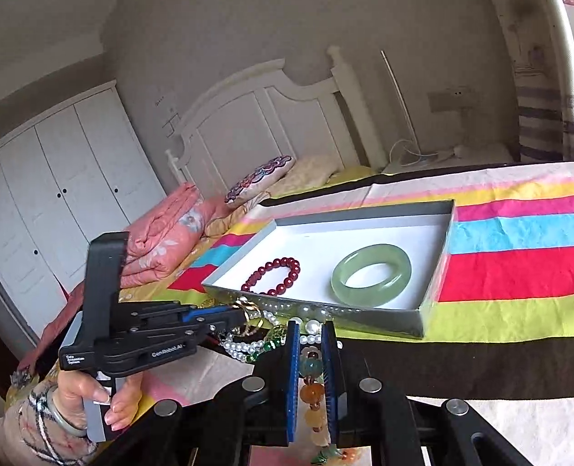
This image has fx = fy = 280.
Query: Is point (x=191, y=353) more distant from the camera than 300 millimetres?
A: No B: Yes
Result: A
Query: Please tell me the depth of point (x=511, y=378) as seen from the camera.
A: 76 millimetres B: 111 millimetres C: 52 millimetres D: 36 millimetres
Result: B
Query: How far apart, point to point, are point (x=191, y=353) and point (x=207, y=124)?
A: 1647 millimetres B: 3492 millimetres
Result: A
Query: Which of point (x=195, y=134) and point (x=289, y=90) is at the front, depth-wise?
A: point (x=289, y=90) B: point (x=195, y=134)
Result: A
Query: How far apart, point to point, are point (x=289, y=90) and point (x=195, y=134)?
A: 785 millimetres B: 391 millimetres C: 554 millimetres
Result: A
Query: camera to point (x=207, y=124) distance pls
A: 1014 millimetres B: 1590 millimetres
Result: B
